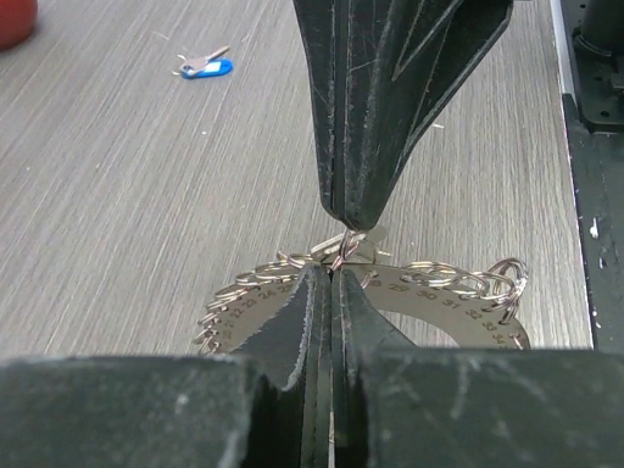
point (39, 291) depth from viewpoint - 34.1cm
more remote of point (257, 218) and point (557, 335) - point (257, 218)
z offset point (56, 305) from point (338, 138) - 21.8cm
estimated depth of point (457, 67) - 13.2cm
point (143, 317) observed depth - 31.6cm
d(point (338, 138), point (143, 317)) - 24.5cm
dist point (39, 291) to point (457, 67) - 32.2cm
